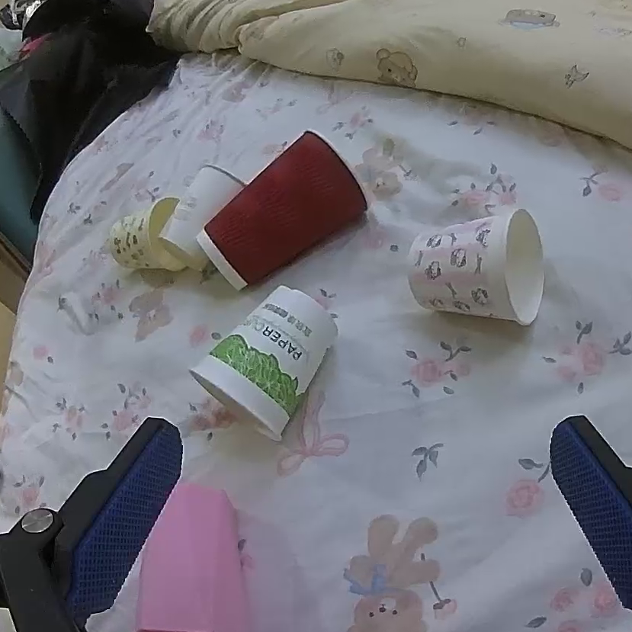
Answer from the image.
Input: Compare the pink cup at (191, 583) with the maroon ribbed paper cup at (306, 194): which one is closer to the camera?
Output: The pink cup is nearer the lens.
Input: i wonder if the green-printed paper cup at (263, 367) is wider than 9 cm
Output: No
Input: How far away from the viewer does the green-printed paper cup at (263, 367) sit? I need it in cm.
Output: The depth is 26.5 cm.
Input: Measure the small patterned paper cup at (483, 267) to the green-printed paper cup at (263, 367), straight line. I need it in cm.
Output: approx 13.8 cm
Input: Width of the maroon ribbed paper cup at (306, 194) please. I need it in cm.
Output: About 7.1 cm, judging by the image.
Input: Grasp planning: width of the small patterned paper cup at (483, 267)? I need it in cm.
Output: About 5.6 cm, judging by the image.
